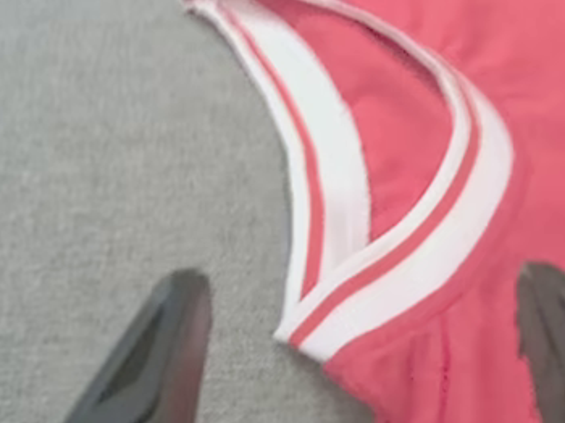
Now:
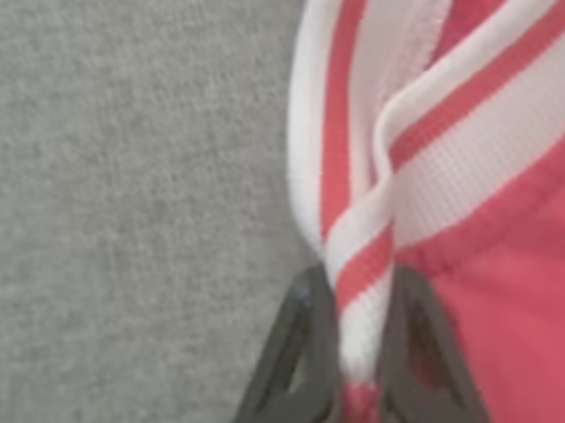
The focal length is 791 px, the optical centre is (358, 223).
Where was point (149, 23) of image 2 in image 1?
[257, 137]
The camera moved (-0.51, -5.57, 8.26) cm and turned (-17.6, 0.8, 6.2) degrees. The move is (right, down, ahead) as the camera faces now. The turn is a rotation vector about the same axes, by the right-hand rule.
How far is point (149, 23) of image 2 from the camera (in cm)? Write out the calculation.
Same point in image 1: (257, 137)
Lens distortion: small
Corrected for the turn = (257, 137) rotated by (17.6, -0.8, -6.2) degrees = (213, -112)
Parallax in y = -112 - 23 = -135 px
Pixels from centre = -112 - 223 = -335 px
Depth = (focal length * move down - pixels from centre * move ahead) / parallax = (791 * (-5.57) - (-335) * 8.26) / (-135) = (-4405.87 - (-2767.1)) / (-135) = -1638.77 / (-135) = 12.1 cm
